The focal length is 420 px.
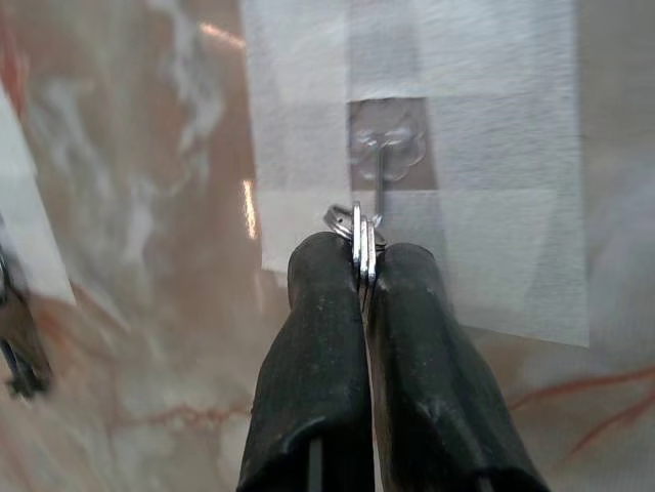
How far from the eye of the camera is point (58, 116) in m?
0.173

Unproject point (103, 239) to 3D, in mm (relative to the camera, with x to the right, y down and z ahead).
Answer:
(-101, -3, 185)

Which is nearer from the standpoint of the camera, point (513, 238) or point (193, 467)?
point (513, 238)

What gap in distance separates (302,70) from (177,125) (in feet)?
0.177

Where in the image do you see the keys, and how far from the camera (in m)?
(358,239), 0.105 m

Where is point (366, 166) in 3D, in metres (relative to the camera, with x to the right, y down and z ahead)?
(0.011, -0.024, 0.124)

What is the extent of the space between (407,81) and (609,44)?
46mm

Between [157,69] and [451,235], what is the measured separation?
0.379ft

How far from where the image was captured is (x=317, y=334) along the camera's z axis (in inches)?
2.58

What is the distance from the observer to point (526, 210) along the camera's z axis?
0.359 feet

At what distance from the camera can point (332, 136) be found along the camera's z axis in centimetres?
12.6

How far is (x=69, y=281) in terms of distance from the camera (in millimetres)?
205

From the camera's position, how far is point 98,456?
0.815 feet

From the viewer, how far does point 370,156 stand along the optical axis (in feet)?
0.402

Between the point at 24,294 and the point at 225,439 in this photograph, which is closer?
the point at 225,439

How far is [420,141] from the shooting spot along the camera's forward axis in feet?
0.379

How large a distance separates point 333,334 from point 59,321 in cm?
21.3

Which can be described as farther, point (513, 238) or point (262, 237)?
point (262, 237)

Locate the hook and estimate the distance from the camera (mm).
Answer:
(381,165), 122 mm
